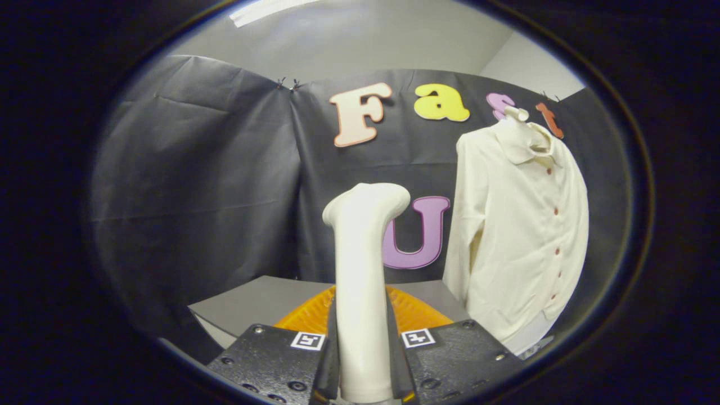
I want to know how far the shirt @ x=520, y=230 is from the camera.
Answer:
Roughly 24 centimeters.
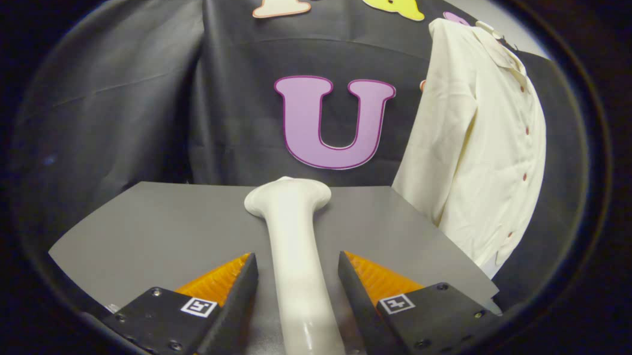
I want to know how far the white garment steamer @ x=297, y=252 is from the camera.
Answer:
Roughly 14 centimeters.
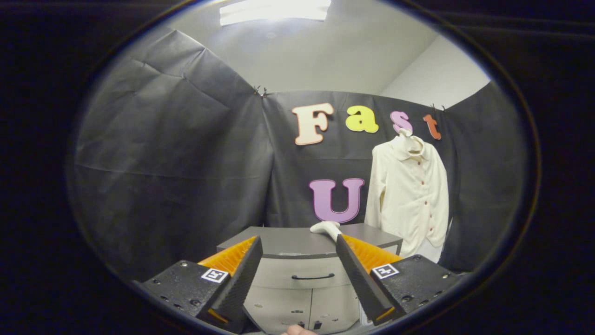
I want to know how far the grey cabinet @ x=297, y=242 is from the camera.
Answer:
Roughly 43 centimeters.
